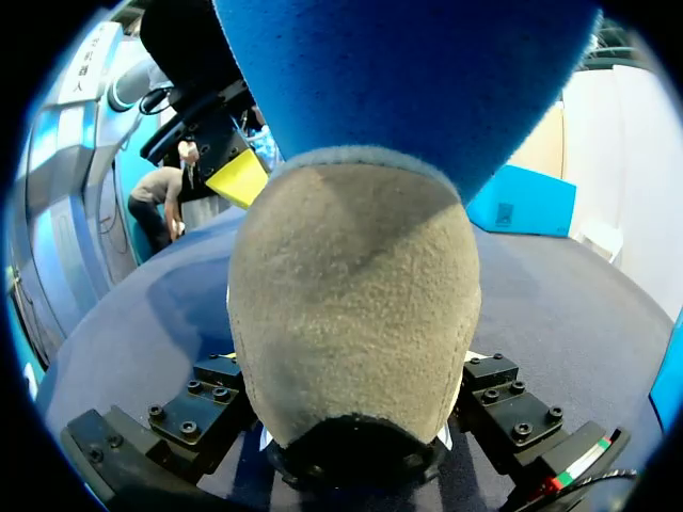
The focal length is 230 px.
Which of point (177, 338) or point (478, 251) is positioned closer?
point (177, 338)

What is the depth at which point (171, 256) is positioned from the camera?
294mm

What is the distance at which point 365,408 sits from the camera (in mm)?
46

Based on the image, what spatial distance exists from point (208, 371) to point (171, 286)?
23.1 centimetres

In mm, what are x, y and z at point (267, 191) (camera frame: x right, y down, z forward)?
(-23, -18, 52)

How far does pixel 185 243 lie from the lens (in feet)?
1.128

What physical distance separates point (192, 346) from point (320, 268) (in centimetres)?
16.9

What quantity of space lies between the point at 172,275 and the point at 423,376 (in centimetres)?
33.2

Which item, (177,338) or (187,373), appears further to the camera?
(177,338)

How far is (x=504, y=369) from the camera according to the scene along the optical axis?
0.214 ft

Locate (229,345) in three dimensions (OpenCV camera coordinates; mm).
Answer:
(-97, 63, 145)

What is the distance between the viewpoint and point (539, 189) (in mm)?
336

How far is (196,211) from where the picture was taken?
903mm

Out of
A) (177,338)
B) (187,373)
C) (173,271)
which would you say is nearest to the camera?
(187,373)

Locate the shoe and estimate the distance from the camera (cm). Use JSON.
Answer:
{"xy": [352, 309], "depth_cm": 4.6}

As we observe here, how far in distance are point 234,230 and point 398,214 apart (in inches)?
17.28

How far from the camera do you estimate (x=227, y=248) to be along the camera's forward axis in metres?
0.321

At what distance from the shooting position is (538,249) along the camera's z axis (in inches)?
12.45
